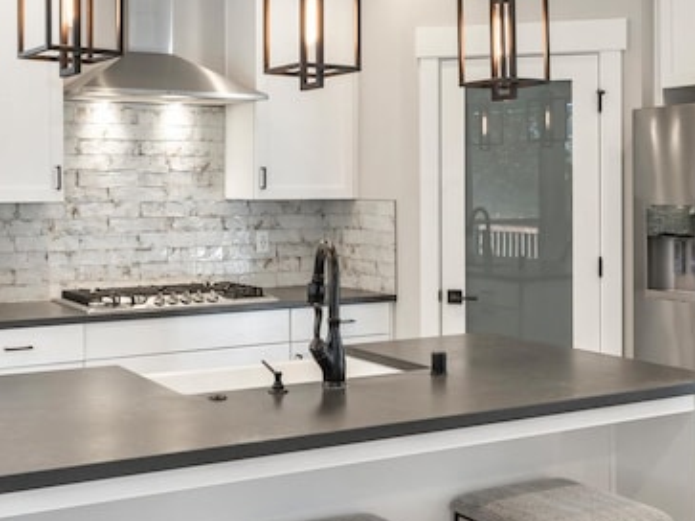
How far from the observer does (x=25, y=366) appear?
404 centimetres

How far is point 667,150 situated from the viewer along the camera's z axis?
13.8 feet

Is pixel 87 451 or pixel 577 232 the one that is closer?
pixel 87 451

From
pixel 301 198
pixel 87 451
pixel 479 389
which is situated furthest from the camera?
pixel 301 198

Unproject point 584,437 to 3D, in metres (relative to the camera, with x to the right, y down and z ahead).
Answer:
(0.68, 0.51, 3.01)

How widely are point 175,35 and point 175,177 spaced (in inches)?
27.7

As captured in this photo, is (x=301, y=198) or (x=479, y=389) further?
(x=301, y=198)

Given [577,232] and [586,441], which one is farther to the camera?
[577,232]

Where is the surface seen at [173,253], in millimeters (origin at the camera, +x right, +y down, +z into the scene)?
(-874, -33, 5029)

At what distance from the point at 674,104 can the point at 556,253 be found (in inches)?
33.0

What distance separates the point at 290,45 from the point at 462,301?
1.47 meters

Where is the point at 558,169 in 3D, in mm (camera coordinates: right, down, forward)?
(958, -417, 4680)

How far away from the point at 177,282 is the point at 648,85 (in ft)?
7.90

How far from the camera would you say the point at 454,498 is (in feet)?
9.01

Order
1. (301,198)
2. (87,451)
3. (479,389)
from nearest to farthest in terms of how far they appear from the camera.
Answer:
1. (87,451)
2. (479,389)
3. (301,198)

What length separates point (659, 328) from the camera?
4.27 metres

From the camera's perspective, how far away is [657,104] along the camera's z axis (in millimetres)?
4574

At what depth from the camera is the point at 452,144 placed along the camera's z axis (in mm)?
4768

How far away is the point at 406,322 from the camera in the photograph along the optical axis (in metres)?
4.91

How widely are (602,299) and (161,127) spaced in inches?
88.0

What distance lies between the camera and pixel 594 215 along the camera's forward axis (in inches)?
182

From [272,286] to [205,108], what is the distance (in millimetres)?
1006

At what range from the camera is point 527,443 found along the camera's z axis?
9.53 feet
